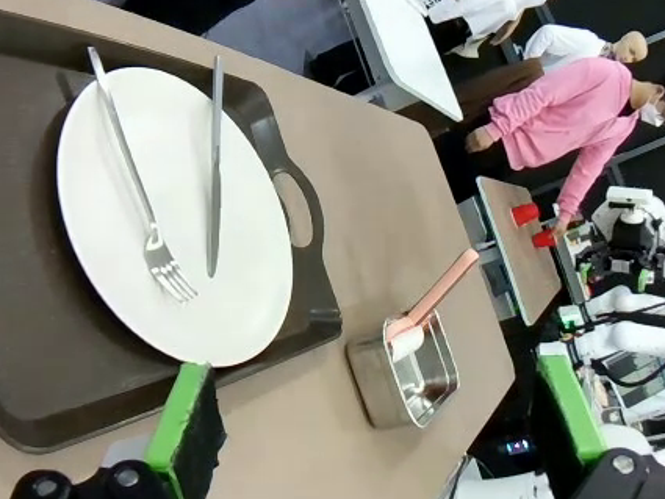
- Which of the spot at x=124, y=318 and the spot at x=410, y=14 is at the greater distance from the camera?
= spot at x=410, y=14
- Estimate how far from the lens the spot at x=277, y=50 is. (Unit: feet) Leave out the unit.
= 8.6
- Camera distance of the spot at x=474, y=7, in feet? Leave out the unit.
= 7.7
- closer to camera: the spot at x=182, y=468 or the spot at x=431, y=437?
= spot at x=182, y=468
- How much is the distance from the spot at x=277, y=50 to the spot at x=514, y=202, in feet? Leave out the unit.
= 4.4
